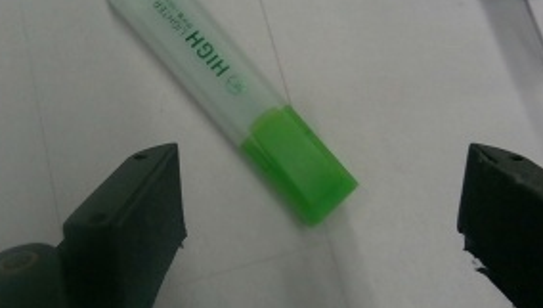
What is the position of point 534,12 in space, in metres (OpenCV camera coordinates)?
(0.119, -0.064, 0.182)

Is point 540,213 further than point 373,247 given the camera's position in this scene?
No

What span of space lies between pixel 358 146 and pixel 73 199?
10.9 cm

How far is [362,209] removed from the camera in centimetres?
16.1

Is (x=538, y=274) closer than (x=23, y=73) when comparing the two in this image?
Yes

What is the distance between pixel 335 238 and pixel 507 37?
11.9 centimetres

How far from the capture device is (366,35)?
17.4cm

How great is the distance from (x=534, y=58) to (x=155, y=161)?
17.5cm

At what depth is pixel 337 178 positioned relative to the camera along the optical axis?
0.147m

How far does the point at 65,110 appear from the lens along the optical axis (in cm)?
15.7

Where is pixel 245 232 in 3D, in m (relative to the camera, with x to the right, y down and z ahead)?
(-0.009, 0.029, 0.156)

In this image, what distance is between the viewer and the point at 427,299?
6.22 inches

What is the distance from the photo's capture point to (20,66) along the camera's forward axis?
0.158 m

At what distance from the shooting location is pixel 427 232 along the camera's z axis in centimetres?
16.2

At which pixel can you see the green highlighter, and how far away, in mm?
(228, 85), 150 mm

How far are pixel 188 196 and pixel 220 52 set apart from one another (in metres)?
0.054

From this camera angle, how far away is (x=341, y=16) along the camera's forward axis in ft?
0.573

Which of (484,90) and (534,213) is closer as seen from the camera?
(534,213)
